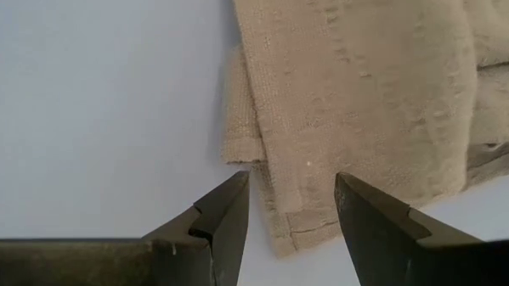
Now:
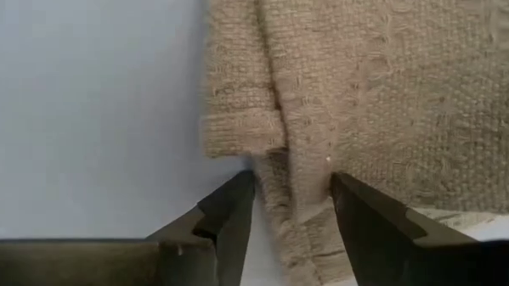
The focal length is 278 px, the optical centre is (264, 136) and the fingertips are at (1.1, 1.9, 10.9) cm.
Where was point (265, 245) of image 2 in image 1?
[259, 223]
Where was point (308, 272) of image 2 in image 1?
[287, 242]
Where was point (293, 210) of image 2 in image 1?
[277, 203]
